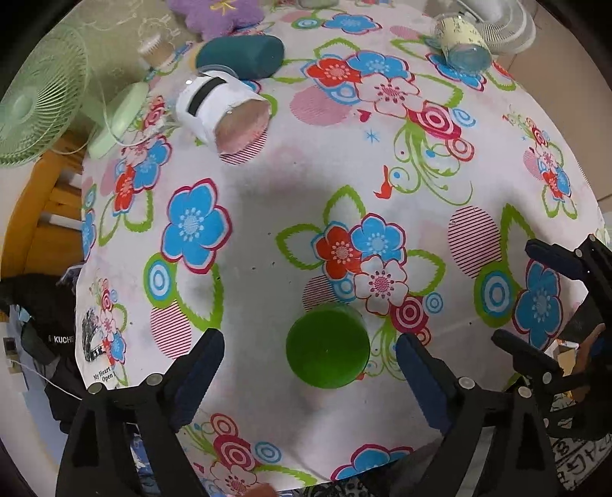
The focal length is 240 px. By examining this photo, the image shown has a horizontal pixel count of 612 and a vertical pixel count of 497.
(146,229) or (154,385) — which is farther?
(146,229)

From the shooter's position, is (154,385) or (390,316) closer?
(154,385)

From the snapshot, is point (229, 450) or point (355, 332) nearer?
point (355, 332)

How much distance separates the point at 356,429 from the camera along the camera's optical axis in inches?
6.36

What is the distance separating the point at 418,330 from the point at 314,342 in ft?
0.290

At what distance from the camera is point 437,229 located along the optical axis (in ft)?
0.545

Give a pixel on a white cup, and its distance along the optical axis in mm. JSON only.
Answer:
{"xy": [220, 113], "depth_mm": 141}

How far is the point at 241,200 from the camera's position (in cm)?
19.6

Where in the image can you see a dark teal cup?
(240, 55)

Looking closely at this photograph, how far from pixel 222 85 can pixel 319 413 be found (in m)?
0.284

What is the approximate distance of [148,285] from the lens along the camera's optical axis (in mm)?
209

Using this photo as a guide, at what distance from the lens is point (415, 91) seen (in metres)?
0.178

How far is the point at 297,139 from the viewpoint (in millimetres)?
193

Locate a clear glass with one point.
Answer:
(463, 41)

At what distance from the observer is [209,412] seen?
185mm

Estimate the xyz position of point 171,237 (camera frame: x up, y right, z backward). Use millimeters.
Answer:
(29, -137, -207)

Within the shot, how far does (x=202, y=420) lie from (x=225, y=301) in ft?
0.437

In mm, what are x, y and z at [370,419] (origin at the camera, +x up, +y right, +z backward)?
(-127, 51, -161)

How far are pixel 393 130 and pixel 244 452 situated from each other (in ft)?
1.117

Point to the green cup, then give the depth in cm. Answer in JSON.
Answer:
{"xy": [327, 350], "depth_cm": 12.6}

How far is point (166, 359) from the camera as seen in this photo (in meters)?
0.197
